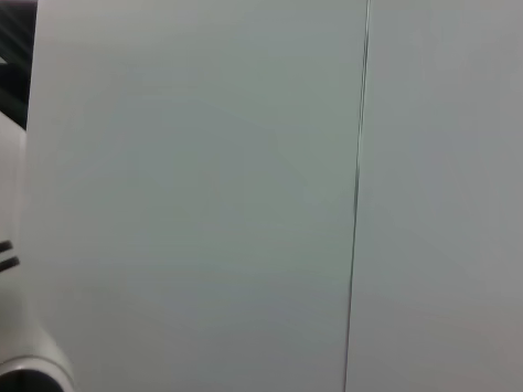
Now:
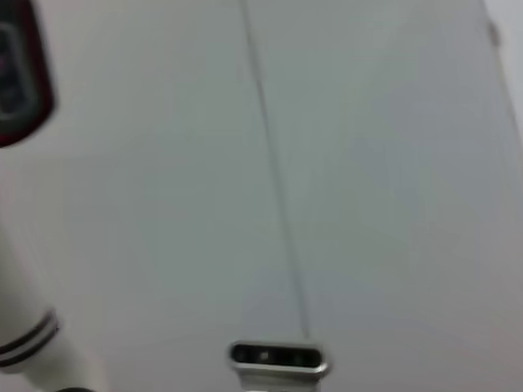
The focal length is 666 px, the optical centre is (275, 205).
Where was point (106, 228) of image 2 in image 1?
[152, 143]
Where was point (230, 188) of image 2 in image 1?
[297, 122]
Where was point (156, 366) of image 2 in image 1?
[175, 301]
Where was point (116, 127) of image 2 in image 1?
[184, 31]
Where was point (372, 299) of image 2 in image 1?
[436, 284]
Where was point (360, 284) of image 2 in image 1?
[426, 263]
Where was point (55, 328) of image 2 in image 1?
[4, 264]
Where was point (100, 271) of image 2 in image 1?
[137, 189]
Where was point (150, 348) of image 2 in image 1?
[173, 282]
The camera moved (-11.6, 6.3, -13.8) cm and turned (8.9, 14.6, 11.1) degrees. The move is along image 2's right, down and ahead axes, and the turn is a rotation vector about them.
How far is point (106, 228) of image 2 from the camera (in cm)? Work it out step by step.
Match in image 1: (152, 143)
Lens distortion: small
Corrected for the turn = (152, 143) rotated by (-8.9, -14.6, -11.1) degrees = (-36, 290)
Disparity in x = -36 − 106 = -142 px
Pixels from centre = -36 − 275 = -311 px
Depth = (focal length × move right − pixels from centre × move ahead) / disparity = (666 × (-11.6) − (-311) × (-13.8)) / (-142) = (-7725.6 − 4291.8) / (-142) = -12017.4 / (-142) = 84.6 cm
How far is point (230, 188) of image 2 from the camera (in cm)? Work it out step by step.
Match in image 1: (297, 122)
Lens distortion: small
Corrected for the turn = (297, 122) rotated by (-8.9, -14.6, -11.1) degrees = (119, 239)
Disparity in x = 119 − 230 = -111 px
Pixels from centre = 119 − 275 = -156 px
Depth = (focal length × move right − pixels from centre × move ahead) / disparity = (666 × (-11.6) − (-156) × (-13.8)) / (-111) = (-7725.6 − 2152.8) / (-111) = -9878.4 / (-111) = 89.0 cm
